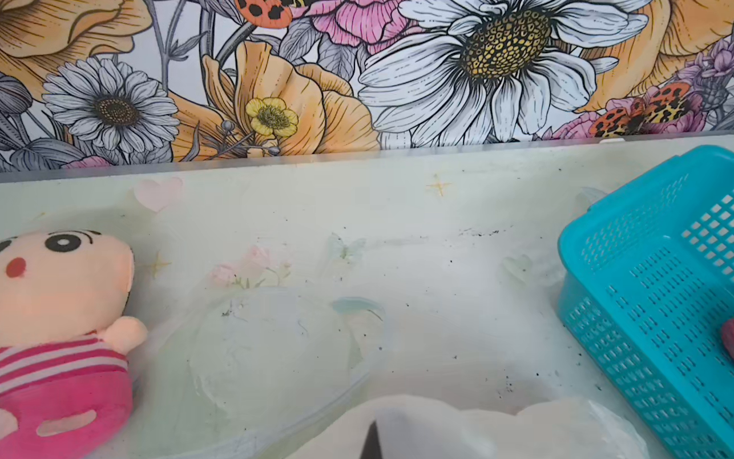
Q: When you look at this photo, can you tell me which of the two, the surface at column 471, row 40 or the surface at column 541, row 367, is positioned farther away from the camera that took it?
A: The surface at column 471, row 40
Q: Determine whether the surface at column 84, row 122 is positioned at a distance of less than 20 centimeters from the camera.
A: Nope
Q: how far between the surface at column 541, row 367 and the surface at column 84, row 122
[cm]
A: Around 55.4 centimeters
